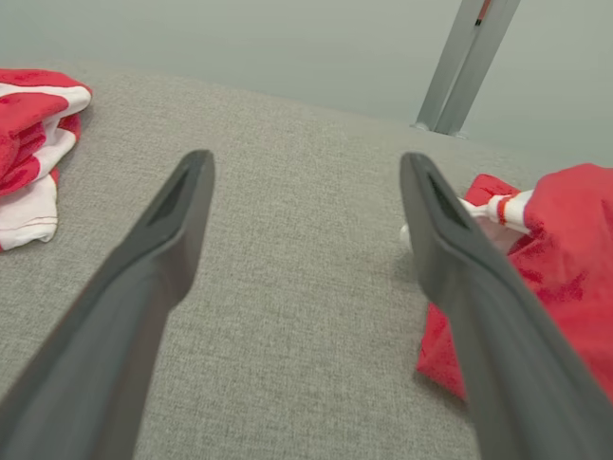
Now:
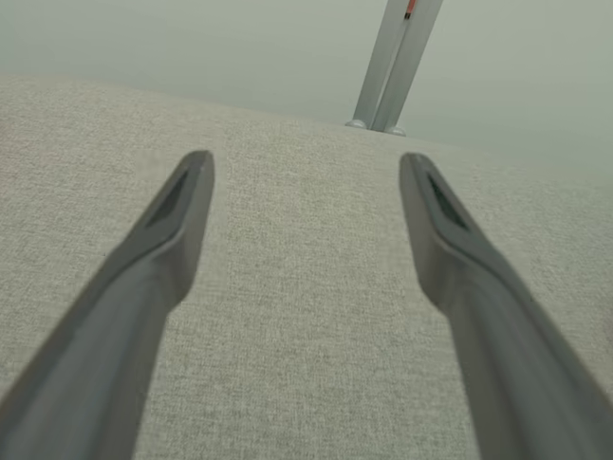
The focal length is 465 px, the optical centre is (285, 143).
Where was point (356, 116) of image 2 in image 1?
[420, 118]
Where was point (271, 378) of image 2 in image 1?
[369, 366]
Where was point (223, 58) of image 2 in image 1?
[291, 56]
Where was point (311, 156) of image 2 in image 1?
[390, 156]
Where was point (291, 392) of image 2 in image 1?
[389, 380]
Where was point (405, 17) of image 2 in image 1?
[476, 23]
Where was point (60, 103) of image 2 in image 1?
[151, 94]
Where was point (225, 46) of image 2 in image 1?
[293, 44]
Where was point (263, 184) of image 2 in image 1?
[347, 181]
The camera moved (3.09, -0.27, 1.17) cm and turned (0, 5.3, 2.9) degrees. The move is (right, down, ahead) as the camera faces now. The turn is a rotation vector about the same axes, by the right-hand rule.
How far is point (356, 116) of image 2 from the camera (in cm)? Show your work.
In image 1: (420, 118)
Lens distortion: small
Without the rotation = (420, 118) rotated by (0, -5.3, -2.9) degrees = (373, 113)
Shift in x = 373 − 356 = 17 px
Pixels from centre = 373 − 285 = 88 px
Depth = (focal length × move right − pixels from centre × move ahead) / shift = (465 × 3.09 − 88 × 1.17) / 17 = (1436.85 − 102.96) / 17 = 1333.89 / 17 = 78.5 cm
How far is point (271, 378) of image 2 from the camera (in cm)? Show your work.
In image 1: (369, 366)
Lens distortion: small
Without the rotation = (369, 366) rotated by (0, -5.3, -2.9) degrees = (336, 360)
Shift in x = 336 − 271 = 65 px
Pixels from centre = 336 − 285 = 51 px
Depth = (focal length × move right − pixels from centre × move ahead) / shift = (465 × 3.09 − 51 × 1.17) / 65 = (1436.85 − 59.67) / 65 = 1377.18 / 65 = 21.2 cm
